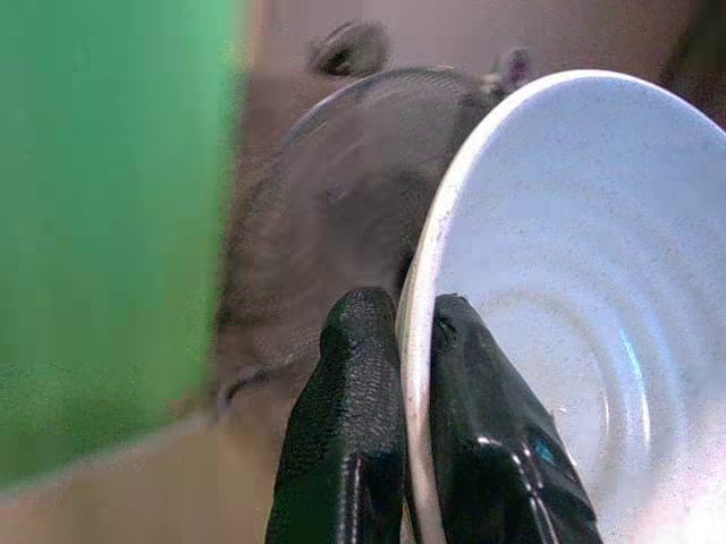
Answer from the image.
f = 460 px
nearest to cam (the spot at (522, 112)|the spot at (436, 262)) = The spot at (436, 262).
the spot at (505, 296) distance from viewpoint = 13.5 centimetres.
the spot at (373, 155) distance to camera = 47.9 centimetres.
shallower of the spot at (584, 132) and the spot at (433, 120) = The spot at (584, 132).
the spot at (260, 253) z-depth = 48.3 centimetres.
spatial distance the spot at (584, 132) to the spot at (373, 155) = 37.0 centimetres.
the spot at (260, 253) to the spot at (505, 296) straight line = 38.0 centimetres.
